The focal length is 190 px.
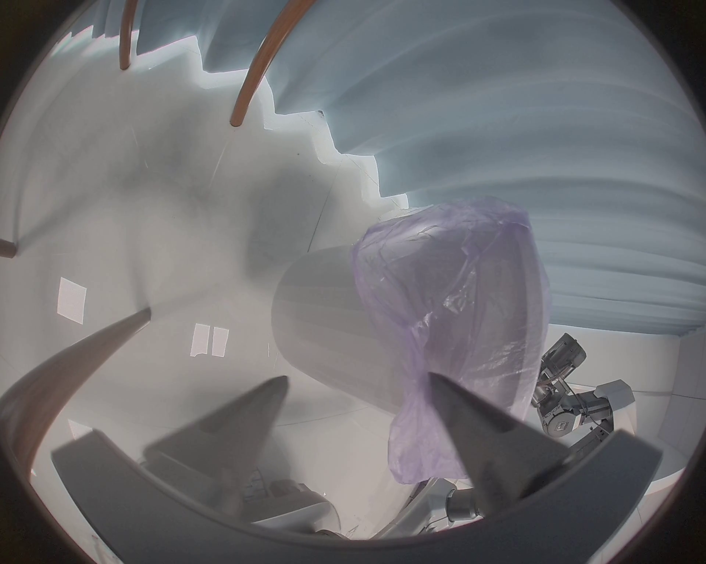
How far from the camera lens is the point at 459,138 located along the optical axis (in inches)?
13.91

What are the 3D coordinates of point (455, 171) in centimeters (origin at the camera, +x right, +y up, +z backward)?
(25.9, 28.0, -40.2)

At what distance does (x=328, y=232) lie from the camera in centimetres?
49.0

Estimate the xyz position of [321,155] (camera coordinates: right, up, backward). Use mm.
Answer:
(-86, 341, -450)

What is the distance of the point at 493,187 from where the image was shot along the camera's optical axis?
0.461 metres

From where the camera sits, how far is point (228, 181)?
310 millimetres

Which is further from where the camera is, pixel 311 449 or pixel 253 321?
pixel 311 449

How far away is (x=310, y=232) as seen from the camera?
454 mm

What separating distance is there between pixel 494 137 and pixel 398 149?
0.852 ft

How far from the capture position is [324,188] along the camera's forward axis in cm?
46.8

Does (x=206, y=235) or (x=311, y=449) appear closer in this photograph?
(x=206, y=235)

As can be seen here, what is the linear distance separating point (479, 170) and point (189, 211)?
2.041ft

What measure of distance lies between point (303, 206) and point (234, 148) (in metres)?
0.206

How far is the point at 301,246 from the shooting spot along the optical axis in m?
0.440

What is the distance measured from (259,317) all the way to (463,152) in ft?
2.016

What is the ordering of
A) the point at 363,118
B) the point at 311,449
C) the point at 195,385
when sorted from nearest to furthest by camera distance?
the point at 195,385 → the point at 363,118 → the point at 311,449

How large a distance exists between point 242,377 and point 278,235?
1.065ft

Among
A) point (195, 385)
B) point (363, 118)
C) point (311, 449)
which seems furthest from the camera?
point (311, 449)

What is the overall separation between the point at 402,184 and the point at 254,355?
602 millimetres

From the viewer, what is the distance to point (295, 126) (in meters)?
0.386

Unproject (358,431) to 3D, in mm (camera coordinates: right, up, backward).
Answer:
(20, -596, -637)

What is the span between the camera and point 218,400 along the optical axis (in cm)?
31.4
